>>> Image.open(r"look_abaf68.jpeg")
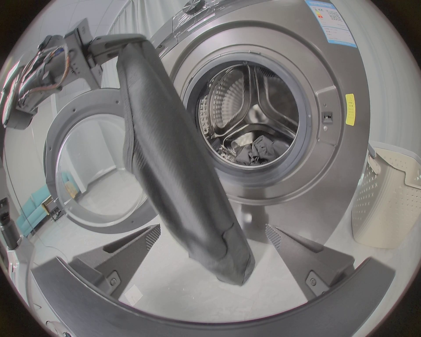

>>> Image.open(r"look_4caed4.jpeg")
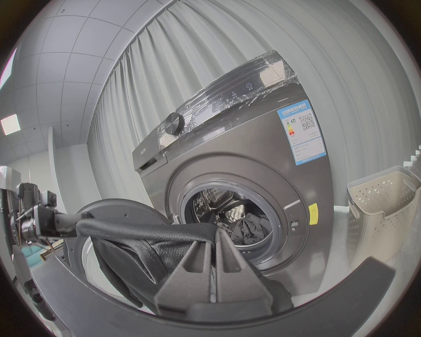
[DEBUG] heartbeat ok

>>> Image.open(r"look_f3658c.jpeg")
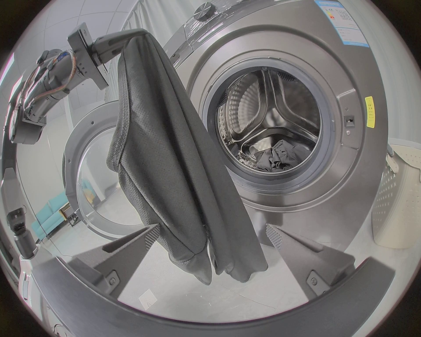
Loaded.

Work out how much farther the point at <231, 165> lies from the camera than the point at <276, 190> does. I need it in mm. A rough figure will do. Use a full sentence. The distance from the camera to the point at <231, 165> exceeds that to the point at <276, 190> by 103 mm.
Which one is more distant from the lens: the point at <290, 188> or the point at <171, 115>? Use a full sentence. From the camera's viewpoint, the farther of the point at <290, 188> and the point at <171, 115> is the point at <290, 188>.
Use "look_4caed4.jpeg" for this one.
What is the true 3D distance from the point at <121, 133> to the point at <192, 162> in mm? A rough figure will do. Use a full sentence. The real-world distance between the point at <121, 133> and the point at <192, 162> is approximately 1622 mm.
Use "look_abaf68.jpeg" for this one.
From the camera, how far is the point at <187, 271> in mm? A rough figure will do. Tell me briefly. The point at <187, 271> is at a depth of 359 mm.
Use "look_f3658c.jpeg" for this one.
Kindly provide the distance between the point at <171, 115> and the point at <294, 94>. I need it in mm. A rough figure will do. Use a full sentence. Measured in 3D, the distance from the point at <171, 115> to the point at <294, 94> is 501 mm.
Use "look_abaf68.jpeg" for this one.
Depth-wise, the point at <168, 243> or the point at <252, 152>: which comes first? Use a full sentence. Out of the point at <168, 243> and the point at <252, 152>, closest to the camera is the point at <252, 152>.
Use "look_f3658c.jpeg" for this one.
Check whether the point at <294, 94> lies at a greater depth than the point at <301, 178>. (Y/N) Y.
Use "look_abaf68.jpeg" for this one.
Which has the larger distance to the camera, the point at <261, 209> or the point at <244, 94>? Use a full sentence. Of the point at <261, 209> and the point at <244, 94>, the more distant from the viewpoint is the point at <244, 94>.
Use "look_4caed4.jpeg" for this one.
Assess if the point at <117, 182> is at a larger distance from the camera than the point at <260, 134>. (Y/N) Y.
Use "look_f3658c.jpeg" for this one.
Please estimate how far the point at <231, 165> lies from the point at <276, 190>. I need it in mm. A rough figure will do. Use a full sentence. The actual distance between the point at <231, 165> and the point at <276, 190> is close to 161 mm.
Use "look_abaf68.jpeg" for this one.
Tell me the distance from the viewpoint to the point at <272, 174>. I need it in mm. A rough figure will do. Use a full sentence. Relative to the camera, the point at <272, 174> sits at a depth of 255 mm.
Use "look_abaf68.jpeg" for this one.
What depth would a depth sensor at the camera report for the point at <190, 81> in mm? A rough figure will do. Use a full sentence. From the look of it, the point at <190, 81> is 246 mm from the camera.
